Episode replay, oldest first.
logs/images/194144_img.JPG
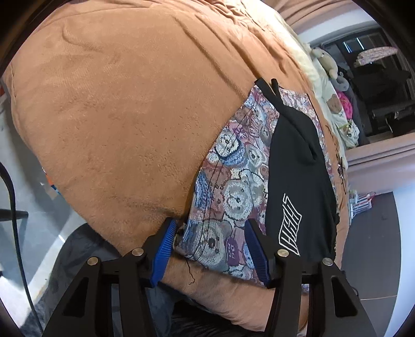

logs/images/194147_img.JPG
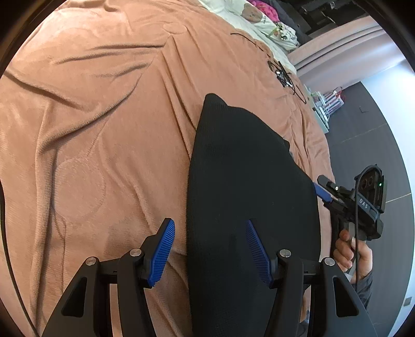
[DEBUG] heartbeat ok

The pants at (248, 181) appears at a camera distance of 18.1 centimetres.
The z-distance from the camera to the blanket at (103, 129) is 12.2 centimetres.
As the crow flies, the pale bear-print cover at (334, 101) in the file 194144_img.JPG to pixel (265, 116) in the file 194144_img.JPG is 159.4 centimetres.
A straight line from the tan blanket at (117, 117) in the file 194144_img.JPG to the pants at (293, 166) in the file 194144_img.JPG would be 25.7 centimetres long.
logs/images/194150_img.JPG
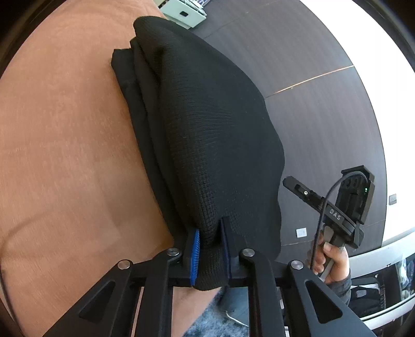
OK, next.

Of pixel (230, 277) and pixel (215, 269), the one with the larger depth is pixel (215, 269).
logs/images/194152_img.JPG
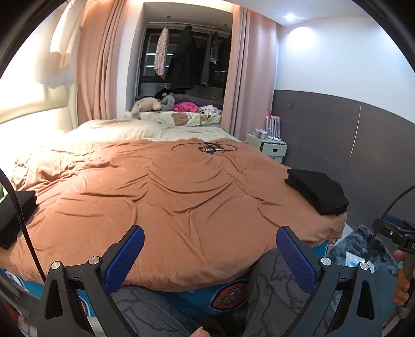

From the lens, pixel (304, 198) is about 61.4 centimetres away.
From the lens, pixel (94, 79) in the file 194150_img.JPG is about 12.7 centimetres away.
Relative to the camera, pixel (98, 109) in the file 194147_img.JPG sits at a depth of 11.9 centimetres.
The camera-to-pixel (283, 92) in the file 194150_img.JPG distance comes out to 79.4 centimetres.
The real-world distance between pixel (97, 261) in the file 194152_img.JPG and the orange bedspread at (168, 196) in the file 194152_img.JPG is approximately 48.6 centimetres.
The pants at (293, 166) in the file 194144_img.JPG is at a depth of 24.4 centimetres.
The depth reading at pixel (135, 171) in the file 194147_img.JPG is 13.3 centimetres.
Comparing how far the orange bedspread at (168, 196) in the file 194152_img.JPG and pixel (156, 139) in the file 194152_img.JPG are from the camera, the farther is pixel (156, 139) in the file 194152_img.JPG.
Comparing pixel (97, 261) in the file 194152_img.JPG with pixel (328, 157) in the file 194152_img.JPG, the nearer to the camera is pixel (97, 261) in the file 194152_img.JPG.
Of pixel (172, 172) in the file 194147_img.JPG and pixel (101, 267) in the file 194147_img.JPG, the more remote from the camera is pixel (172, 172) in the file 194147_img.JPG.
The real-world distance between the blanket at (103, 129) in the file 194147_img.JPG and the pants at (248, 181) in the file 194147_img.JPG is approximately 16.3 centimetres.
